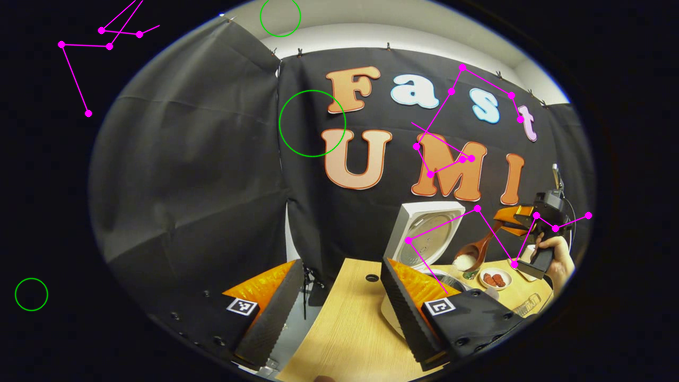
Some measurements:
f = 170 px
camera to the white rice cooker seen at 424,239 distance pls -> 38.9 centimeters.
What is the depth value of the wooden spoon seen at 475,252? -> 27.9 centimeters.
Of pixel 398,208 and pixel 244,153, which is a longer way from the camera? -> Pixel 398,208.
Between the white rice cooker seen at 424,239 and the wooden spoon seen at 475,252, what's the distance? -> 14.7 centimeters.
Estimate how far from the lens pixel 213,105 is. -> 38.9 centimeters.
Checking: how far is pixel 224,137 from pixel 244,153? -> 12.8 centimeters.
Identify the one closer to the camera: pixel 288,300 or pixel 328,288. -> Pixel 288,300.
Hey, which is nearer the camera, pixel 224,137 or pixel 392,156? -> Pixel 224,137.
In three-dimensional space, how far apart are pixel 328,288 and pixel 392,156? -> 107.4 centimeters.
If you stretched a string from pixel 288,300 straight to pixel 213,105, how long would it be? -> 65.8 centimeters.
